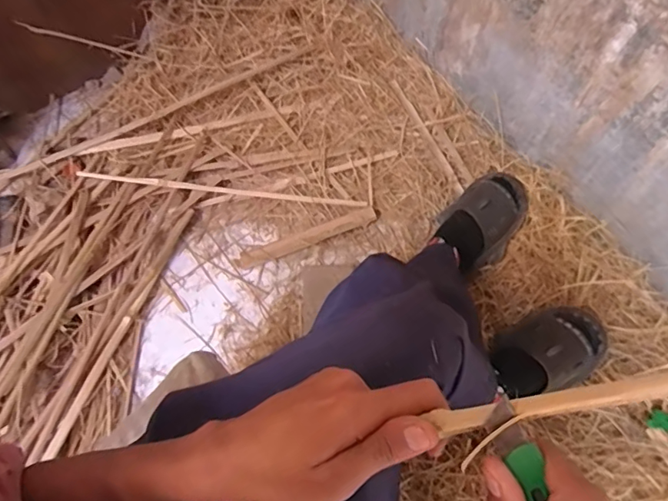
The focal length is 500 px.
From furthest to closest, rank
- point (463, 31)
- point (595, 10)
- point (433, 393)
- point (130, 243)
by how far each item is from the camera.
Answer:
1. point (130, 243)
2. point (463, 31)
3. point (595, 10)
4. point (433, 393)

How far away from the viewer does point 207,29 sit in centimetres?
126.6

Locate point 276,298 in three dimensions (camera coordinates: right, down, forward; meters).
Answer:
(-0.121, 0.100, 1.055)

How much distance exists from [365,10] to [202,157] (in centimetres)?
49.1

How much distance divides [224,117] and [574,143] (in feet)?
2.52

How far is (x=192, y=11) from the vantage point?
1.26 metres

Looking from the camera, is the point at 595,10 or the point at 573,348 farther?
the point at 573,348

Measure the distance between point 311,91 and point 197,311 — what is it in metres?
0.57

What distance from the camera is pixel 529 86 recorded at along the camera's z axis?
91.7 cm

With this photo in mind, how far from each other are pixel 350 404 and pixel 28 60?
1211mm

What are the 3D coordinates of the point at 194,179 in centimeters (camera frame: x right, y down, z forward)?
(-31.8, -16.2, 114.3)

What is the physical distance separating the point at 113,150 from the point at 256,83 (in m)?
0.37

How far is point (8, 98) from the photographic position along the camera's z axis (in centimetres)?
117.6

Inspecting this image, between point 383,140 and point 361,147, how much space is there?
54 millimetres

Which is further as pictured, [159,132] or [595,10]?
[159,132]

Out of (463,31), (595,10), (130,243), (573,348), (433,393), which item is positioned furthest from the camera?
(130,243)

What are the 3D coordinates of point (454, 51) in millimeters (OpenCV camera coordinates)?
(244, -404, 1013)

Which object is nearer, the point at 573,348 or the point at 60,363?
the point at 573,348

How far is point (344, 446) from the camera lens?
295mm

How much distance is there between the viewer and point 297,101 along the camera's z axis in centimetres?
119.2

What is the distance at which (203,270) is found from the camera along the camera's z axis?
1084 millimetres

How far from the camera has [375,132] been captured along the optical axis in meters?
1.15

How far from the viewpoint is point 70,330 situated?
1.01m
